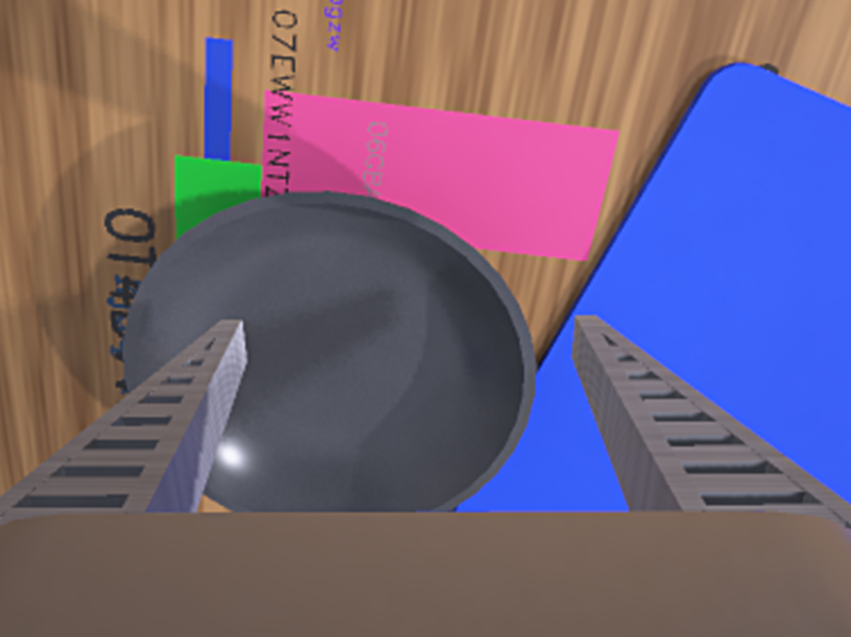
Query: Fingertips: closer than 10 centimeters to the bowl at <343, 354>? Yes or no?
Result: Yes
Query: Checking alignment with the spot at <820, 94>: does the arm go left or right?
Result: It's right for the spot at <820, 94>.
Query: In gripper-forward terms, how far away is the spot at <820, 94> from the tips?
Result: 4.1 centimeters forward.
